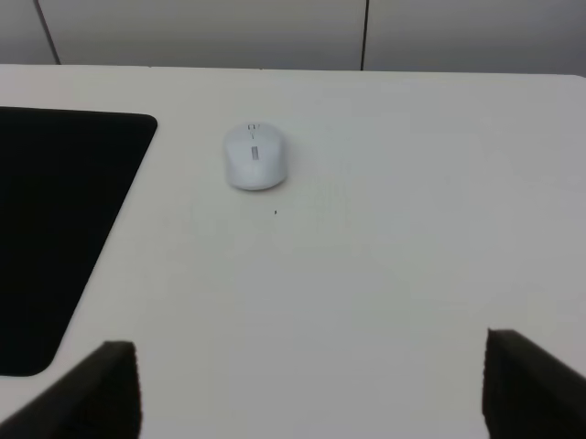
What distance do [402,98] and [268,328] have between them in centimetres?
32.2

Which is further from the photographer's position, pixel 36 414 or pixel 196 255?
pixel 196 255

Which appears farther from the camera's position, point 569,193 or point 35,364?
point 569,193

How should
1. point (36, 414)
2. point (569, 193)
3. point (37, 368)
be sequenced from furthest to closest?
1. point (569, 193)
2. point (37, 368)
3. point (36, 414)

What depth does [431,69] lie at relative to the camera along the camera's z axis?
0.722 m

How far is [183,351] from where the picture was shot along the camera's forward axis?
396 millimetres

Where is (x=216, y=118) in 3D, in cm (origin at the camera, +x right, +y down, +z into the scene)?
(-8.2, -10.6, 58.2)

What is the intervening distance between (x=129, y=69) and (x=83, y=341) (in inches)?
13.94

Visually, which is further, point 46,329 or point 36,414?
point 46,329

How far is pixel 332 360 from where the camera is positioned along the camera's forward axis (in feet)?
1.276

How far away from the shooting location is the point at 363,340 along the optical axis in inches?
15.74

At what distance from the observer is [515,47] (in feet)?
2.279

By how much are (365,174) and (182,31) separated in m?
0.334

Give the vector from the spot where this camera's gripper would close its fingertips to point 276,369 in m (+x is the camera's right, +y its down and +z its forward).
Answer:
(-0.016, 0.073, 0.265)

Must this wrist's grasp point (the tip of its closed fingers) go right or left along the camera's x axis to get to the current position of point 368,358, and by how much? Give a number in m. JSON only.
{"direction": "right", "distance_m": 0.049}

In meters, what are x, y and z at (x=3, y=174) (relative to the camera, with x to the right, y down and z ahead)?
(-0.270, -0.043, 0.520)

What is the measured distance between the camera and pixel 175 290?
0.433 meters

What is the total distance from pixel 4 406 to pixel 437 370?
29.0 centimetres

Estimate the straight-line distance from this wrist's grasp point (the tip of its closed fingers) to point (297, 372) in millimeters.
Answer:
273

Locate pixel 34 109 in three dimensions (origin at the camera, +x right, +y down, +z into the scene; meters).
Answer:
(-0.272, -0.116, 0.587)

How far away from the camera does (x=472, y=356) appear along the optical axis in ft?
1.280

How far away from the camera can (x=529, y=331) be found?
40.4cm

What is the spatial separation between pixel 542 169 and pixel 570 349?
0.198m

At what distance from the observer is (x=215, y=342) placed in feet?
1.313

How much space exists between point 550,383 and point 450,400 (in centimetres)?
29.7

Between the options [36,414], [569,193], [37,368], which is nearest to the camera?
[36,414]

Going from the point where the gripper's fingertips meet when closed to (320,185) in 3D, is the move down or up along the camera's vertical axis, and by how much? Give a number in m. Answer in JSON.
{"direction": "up", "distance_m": 0.062}
